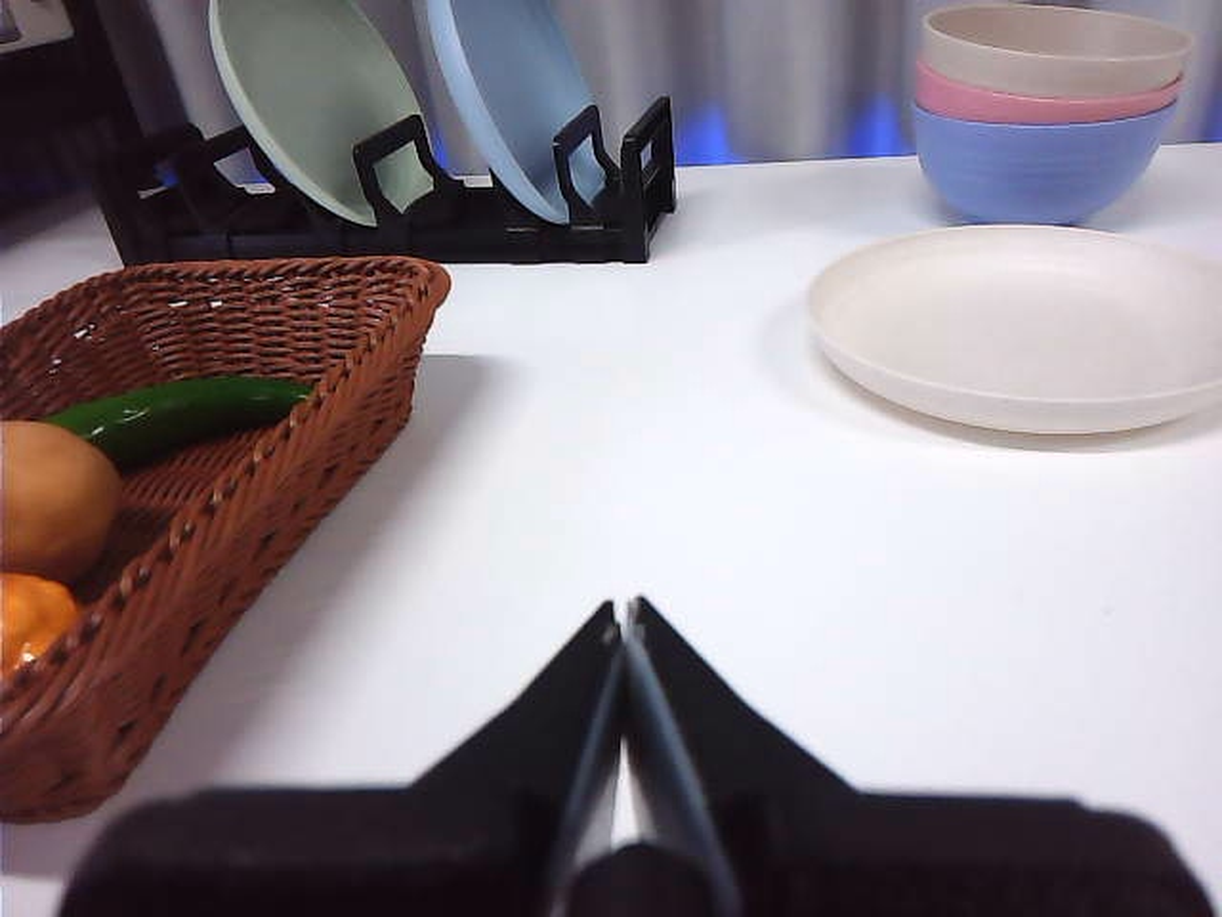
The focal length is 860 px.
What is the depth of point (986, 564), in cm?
29.8
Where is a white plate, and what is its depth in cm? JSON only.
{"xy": [1028, 329], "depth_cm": 43.5}
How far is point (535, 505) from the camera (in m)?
0.355
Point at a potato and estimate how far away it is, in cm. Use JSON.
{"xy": [58, 482], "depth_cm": 28.0}
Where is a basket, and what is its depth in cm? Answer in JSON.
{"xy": [214, 516], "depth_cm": 25.2}
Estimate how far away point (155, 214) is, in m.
0.657
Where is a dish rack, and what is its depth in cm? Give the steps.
Position in the image: (172, 209)
Edges: (103, 210), (673, 178)
Apparent size = sqrt((673 - 103)^2 + (210 - 178)^2) = 571 px
Actual size ≈ 42.5 cm
Depth = focal length * actual size / apparent size = 860 * 42.5 / 571 = 64.0 cm
